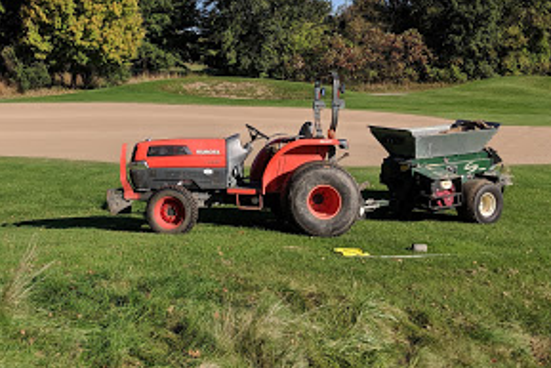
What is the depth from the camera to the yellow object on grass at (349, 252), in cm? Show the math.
Edge pixels: (333, 252), (369, 253)
True size across the line of sight ≈ 37.0 cm
Size in pixels = sqrt((369 - 333)^2 + (253 - 252)^2) = 36 px
Focal length ≈ 650 px
Depth = focal length * true size / size in pixels = 650 * 37.0 / 36 = 668.1 cm
